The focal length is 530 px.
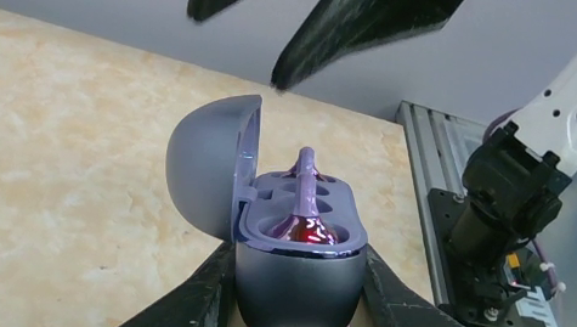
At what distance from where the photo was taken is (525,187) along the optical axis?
459mm

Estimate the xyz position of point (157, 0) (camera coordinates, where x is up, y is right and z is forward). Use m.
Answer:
(0.229, -0.185, 0.753)

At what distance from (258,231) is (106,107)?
546 millimetres

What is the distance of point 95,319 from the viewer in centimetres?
39.3

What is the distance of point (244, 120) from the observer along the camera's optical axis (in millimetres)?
114

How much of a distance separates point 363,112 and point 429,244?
12.68 inches

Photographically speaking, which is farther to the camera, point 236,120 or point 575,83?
point 575,83

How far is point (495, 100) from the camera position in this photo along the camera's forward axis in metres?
0.81

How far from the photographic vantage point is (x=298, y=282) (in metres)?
0.10

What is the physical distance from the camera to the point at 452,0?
0.576 feet

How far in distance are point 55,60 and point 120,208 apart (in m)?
0.27

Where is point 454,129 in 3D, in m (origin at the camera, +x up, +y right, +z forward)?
(0.051, 0.253, 0.796)

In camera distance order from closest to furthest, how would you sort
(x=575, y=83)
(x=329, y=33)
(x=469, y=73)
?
(x=329, y=33) → (x=575, y=83) → (x=469, y=73)

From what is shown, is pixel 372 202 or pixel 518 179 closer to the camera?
pixel 518 179

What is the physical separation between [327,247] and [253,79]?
73.2cm

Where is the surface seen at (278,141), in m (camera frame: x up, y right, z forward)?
(0.026, -0.012, 0.647)

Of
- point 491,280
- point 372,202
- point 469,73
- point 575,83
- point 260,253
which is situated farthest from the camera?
point 469,73

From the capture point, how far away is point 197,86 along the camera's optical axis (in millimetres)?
694

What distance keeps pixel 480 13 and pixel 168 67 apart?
0.44m

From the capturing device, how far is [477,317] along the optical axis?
0.49 metres

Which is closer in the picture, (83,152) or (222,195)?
(222,195)

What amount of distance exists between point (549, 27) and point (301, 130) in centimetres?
38.5

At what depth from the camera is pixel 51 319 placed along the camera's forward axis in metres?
0.38
